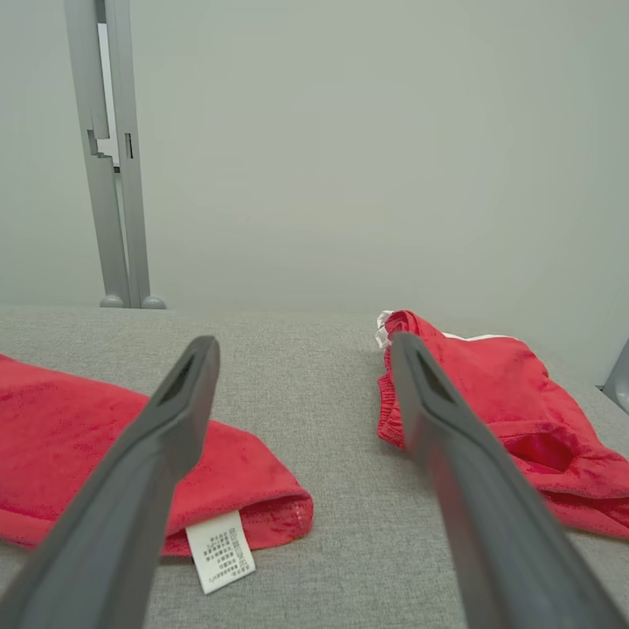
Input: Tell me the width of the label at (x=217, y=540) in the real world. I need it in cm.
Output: 2.6 centimetres
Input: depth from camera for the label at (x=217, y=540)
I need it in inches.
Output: 8.1 inches
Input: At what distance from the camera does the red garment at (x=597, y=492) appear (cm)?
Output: 23.5 centimetres
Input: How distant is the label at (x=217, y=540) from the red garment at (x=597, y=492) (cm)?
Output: 21.0 centimetres
